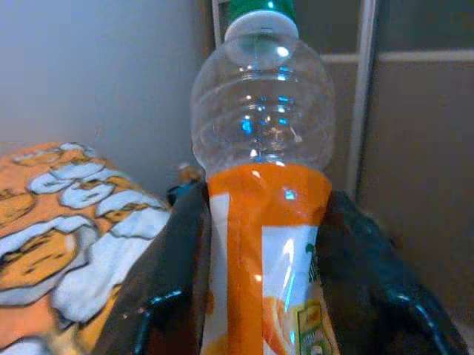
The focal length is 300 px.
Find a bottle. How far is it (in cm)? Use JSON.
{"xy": [262, 101], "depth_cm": 8.9}
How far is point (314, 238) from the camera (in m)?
0.082
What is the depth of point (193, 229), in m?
0.075
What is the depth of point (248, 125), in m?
0.089
